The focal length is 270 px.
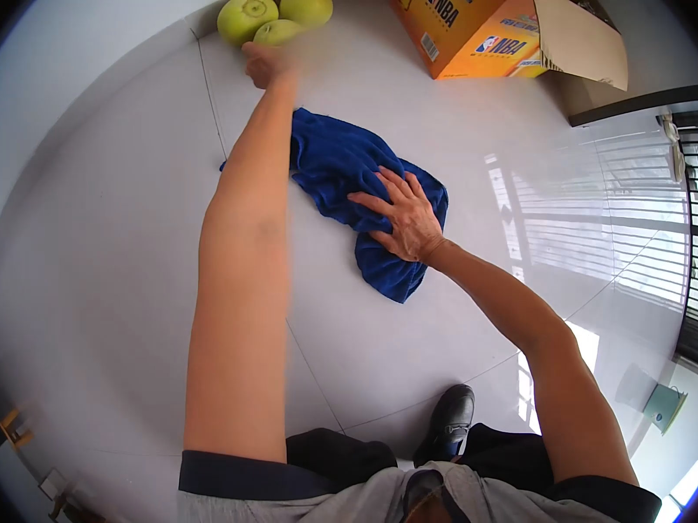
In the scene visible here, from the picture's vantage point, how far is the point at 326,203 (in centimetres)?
36.4

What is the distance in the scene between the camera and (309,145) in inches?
13.45

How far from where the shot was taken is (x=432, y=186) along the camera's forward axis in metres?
0.37

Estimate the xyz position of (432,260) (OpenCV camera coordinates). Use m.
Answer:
(0.112, -0.001, 0.345)

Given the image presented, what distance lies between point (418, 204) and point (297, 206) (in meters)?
0.17

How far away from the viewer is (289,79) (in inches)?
9.58

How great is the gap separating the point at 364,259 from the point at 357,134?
0.18 m

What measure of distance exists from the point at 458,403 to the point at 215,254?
18.23 inches

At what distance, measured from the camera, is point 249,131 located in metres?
0.21

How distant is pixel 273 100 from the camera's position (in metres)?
0.23

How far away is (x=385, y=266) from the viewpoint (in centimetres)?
38.0

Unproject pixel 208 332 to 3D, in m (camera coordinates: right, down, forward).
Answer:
(-0.083, 0.042, 0.139)

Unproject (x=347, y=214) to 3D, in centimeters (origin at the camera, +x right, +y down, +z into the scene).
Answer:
(-0.1, -6.3, 35.9)

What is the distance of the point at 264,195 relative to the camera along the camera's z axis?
19.2 cm

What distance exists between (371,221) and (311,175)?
10.4 cm

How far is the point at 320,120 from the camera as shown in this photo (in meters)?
0.34
